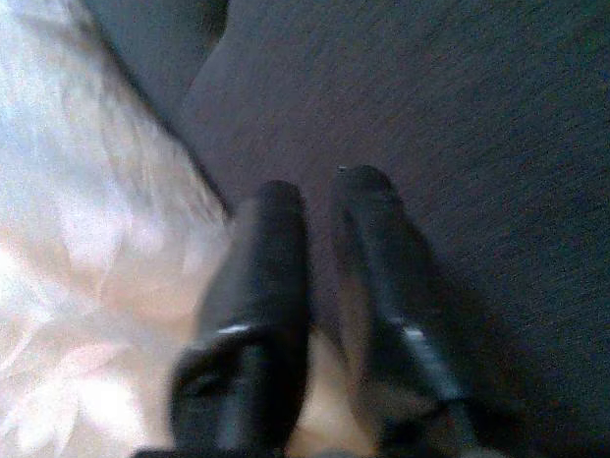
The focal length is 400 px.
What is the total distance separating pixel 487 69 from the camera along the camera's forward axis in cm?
10.8

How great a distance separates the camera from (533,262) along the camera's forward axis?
119 millimetres

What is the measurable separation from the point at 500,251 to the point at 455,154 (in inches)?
1.33

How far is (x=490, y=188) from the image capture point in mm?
119

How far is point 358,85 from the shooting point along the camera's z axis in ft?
0.47

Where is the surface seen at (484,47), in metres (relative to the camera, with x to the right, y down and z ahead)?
(0.050, -0.050, 0.107)

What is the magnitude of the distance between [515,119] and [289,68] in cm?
9.7

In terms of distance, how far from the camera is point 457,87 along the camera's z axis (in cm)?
11.6

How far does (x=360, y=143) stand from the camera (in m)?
0.15

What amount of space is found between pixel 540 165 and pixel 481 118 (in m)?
0.02

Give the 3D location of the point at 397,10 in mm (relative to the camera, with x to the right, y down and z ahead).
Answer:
(29, -68, 121)

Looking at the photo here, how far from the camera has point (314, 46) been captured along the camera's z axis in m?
0.15

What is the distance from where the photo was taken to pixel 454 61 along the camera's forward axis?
0.11 meters

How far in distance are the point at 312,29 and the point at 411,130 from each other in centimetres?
5.7

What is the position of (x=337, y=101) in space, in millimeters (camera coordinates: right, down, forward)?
(13, -50, 154)

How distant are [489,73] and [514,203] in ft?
0.13

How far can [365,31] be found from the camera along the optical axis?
13.2 cm

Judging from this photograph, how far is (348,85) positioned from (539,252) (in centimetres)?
8.7
